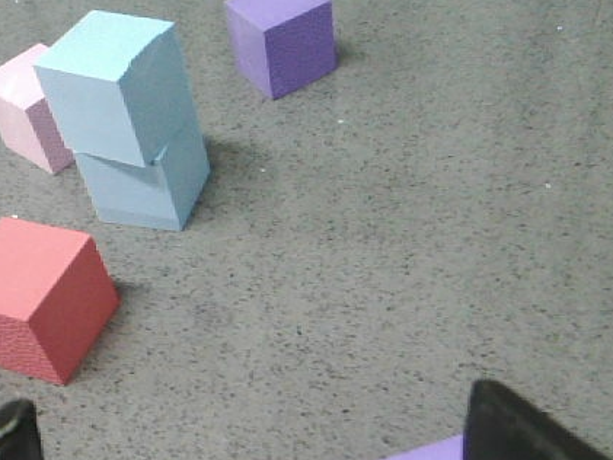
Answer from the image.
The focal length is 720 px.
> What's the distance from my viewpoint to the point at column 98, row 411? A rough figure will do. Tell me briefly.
Somewhere near 0.37 m.
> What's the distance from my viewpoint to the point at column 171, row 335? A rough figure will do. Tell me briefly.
Somewhere near 0.40 m.
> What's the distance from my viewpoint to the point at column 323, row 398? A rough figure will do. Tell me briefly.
Somewhere near 0.37 m.
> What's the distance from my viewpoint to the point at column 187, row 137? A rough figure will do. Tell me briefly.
Somewhere near 0.46 m.
